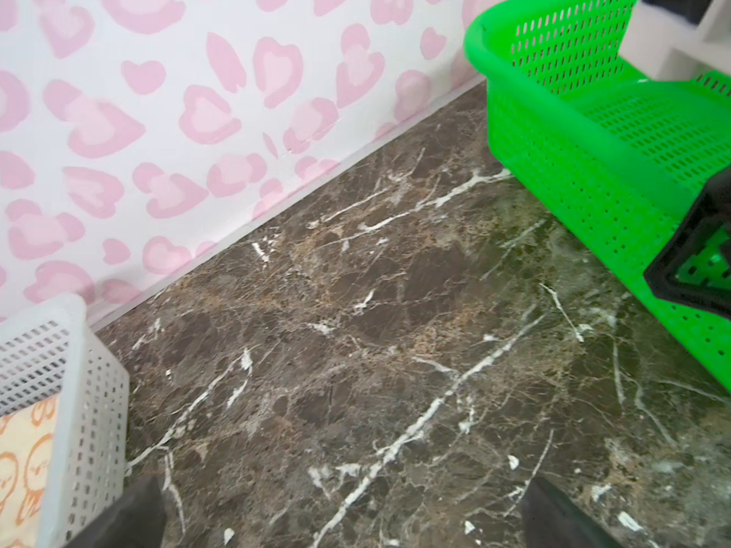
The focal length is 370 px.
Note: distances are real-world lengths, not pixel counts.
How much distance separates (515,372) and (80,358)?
35.6 centimetres

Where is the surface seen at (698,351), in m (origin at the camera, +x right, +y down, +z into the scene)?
(0.209, 0.046, 0.251)

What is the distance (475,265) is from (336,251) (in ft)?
0.478

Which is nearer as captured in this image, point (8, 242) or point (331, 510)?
point (331, 510)

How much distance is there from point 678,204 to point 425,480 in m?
0.222

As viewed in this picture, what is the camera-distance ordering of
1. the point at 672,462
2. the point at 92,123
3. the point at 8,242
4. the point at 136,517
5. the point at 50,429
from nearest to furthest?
the point at 136,517 → the point at 672,462 → the point at 50,429 → the point at 92,123 → the point at 8,242

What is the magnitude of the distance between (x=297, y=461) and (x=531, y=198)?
1.035 ft

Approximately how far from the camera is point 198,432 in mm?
346

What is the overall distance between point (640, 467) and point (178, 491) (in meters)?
0.360

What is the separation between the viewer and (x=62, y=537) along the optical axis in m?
0.235

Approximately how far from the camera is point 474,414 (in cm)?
29.2

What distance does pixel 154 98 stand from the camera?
363 millimetres

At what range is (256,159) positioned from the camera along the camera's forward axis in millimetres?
452

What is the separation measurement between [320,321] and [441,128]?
0.265 meters

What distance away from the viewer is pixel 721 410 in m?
0.258

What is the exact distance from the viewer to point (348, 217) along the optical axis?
43.3 cm

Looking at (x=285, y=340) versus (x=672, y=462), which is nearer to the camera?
(x=672, y=462)

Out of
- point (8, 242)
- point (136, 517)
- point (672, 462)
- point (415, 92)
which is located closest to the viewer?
point (136, 517)

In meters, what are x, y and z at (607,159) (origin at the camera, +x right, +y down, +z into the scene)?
(0.135, -0.060, 0.223)

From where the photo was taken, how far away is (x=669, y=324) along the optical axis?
26.5 cm

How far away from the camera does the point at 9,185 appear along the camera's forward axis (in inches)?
13.63

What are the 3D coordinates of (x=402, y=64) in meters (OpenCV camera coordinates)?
(0.043, -0.238, 0.465)

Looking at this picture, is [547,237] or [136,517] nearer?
[136,517]
